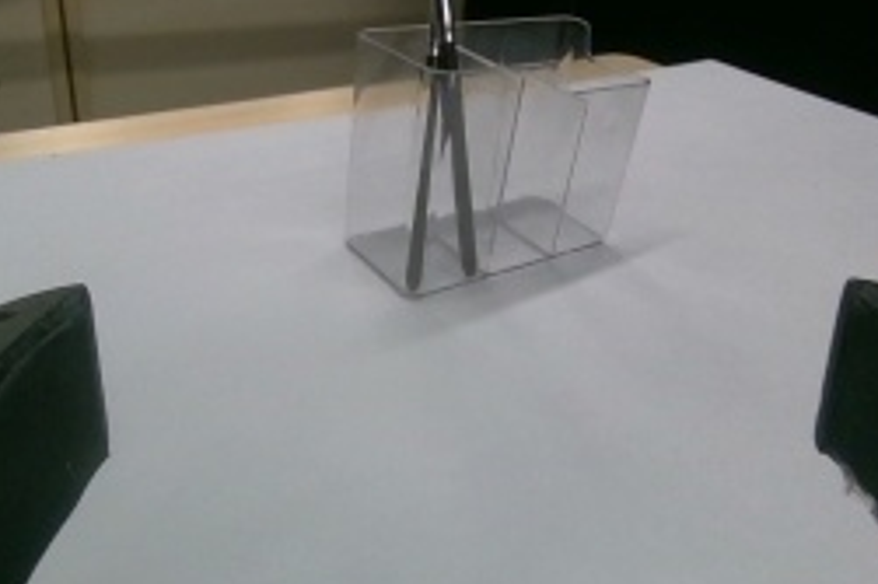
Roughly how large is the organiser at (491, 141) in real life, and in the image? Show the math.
Physical size: about 13.2 cm
Opposite edges: (351, 157), (627, 157)
Size in the image = 627 - 351 = 276 px
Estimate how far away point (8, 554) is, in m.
0.071
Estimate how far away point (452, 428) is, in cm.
26.2
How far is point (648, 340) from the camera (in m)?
0.318
